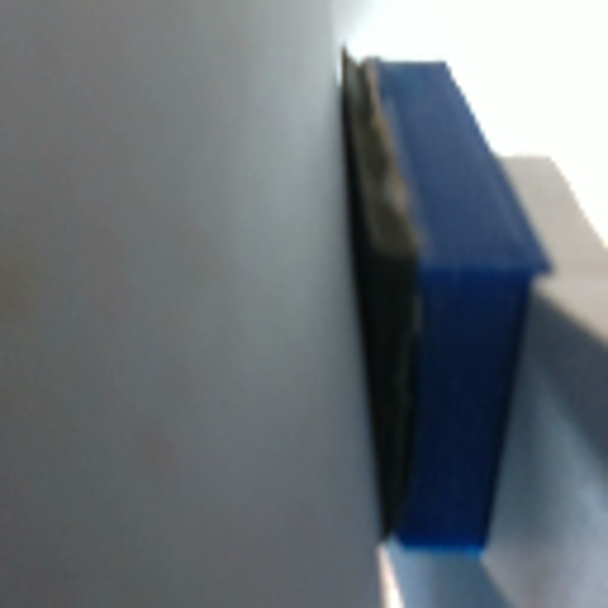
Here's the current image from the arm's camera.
Prompt: In this picture, how far from the camera is the point at (529,35)? Answer in centimeters. Round it.
Response: 57 centimetres

Prompt: How far is the point at (524,35) from where the picture was taken? Answer in centimeters. Round it.
Response: 57 centimetres

Prompt: Please verify whether the lens is less than 30 centimetres from the point at (562,68). (yes/no)
Response: no

Prompt: Distance between the point at (529,35) and the point at (562,68) please
Answer in centimeters. Round it.
Response: 5 centimetres

